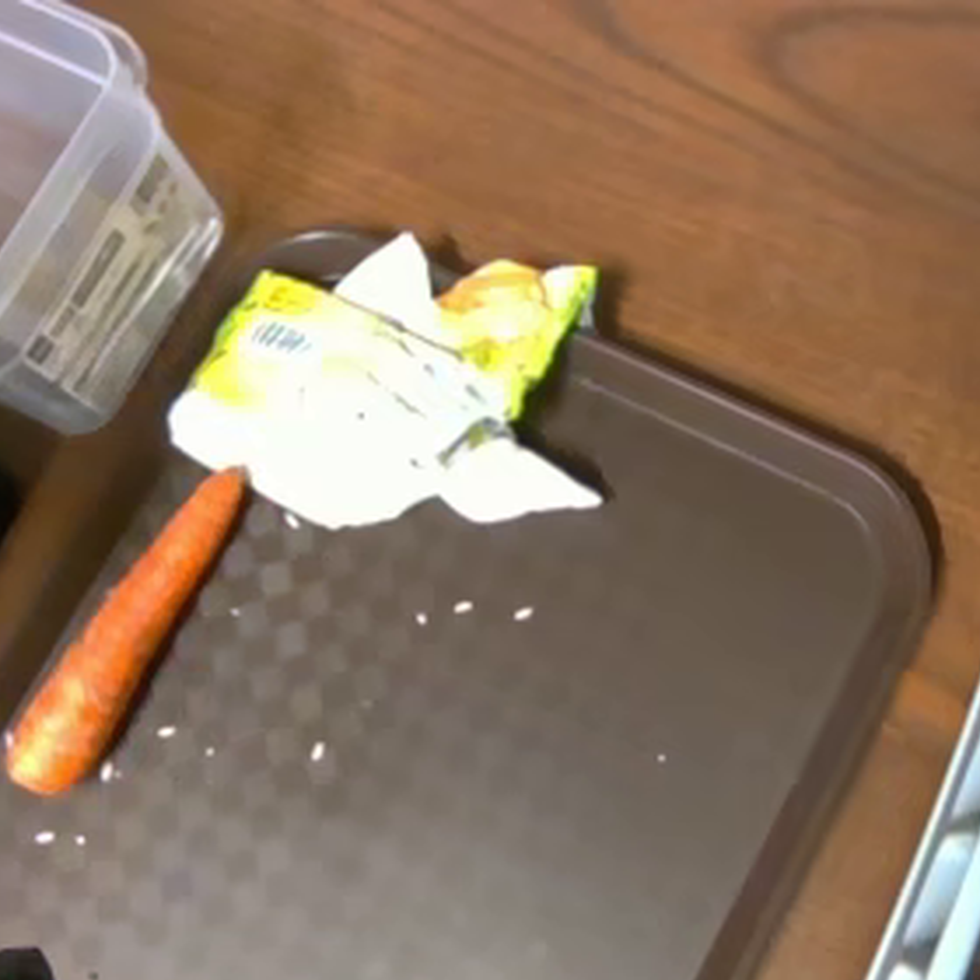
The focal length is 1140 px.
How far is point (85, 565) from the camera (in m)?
0.437
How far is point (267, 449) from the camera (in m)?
0.423
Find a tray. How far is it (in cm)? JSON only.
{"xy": [397, 904], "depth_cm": 40.1}
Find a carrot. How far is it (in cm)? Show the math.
Position in the image: (71, 719)
Opposite edges: (28, 786), (240, 469)
Size in the image = √((240 - 28)² + (786 - 469)²) = 381 px
Physical size ≈ 13.6 cm
Distance from the camera = focal length · physical size / size in the image = 1140 · 13.6 / 381 = 40.7 cm
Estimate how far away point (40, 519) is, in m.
0.443
